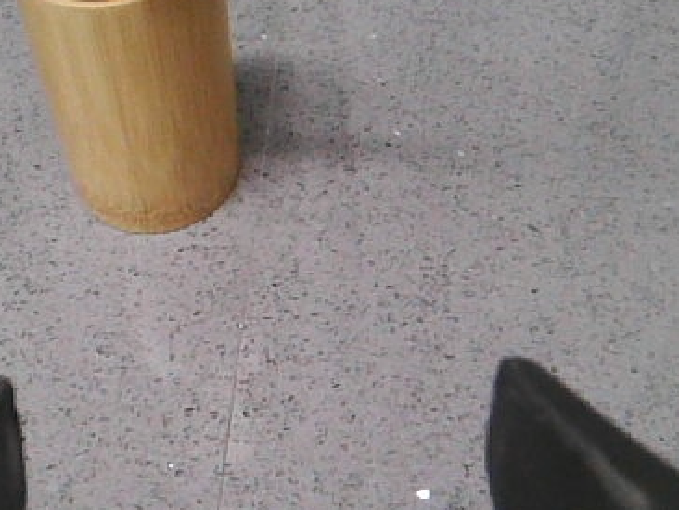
**Estimate how far the surface at (91, 379) lies from the surface at (360, 240) in the physical scene. I need it in cm. A rough figure will do. Say it as you would aloud.**
thirteen centimetres

**From this vantage point, how far off is the surface at (635, 418) (cm)? A rough figure will do. Say it as you would aloud.**
thirty-six centimetres

**For the surface at (360, 240) and the surface at (618, 501), which is farther from the camera?**
the surface at (360, 240)

